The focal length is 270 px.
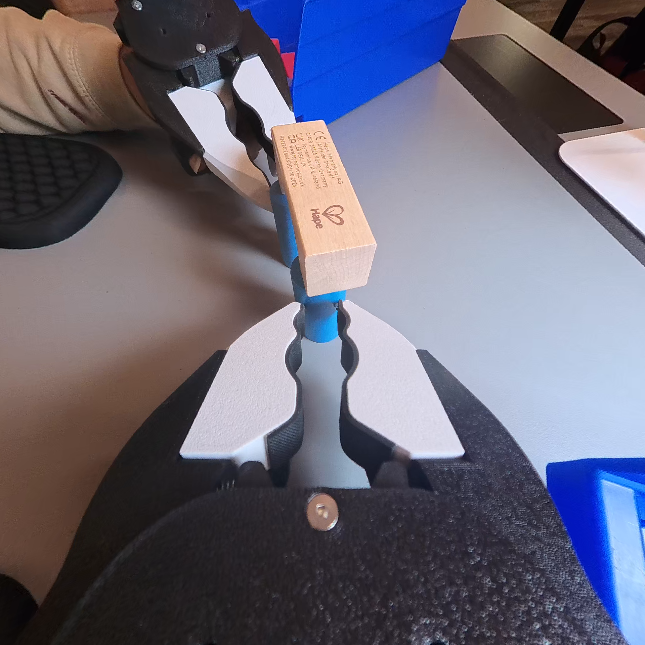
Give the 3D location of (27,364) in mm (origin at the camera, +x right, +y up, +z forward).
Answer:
(-194, -28, 178)

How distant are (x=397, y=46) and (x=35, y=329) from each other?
1.420ft

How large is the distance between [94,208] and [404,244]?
273 millimetres

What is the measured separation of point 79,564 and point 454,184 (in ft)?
1.053

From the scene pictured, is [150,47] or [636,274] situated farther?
[636,274]

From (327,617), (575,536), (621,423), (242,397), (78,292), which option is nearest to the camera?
(327,617)

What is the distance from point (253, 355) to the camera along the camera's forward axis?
93mm

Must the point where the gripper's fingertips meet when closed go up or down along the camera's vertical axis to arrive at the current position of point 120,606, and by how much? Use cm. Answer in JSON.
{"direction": "down", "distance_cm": 5.0}

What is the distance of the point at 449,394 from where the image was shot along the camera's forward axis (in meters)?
0.078

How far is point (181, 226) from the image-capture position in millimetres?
235

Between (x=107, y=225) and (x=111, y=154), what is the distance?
109 mm

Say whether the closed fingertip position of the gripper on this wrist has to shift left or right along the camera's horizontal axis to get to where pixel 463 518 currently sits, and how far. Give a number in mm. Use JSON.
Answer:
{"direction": "right", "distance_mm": 26}

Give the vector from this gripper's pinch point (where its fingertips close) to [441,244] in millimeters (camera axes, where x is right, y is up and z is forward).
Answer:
(99, 56, 79)

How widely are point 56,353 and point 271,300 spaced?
0.146 metres

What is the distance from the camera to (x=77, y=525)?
0.138 metres

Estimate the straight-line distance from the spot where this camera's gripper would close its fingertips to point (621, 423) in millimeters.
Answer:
189

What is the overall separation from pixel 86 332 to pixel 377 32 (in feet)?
1.216

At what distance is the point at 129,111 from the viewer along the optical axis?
0.822ft

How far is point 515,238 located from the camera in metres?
0.226

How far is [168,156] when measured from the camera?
281 mm

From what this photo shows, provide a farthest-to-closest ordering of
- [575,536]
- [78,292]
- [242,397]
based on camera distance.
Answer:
[78,292] > [575,536] > [242,397]

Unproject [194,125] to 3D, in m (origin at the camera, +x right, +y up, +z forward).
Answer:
(-0.080, 0.123, 0.169)

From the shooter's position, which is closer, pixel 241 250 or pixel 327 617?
pixel 327 617

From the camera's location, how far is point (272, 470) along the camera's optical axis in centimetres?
14.8

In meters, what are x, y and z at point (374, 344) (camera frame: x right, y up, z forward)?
(0.019, -0.008, 0.098)

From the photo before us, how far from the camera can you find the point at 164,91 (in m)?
0.167

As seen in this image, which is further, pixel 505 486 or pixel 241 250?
pixel 241 250
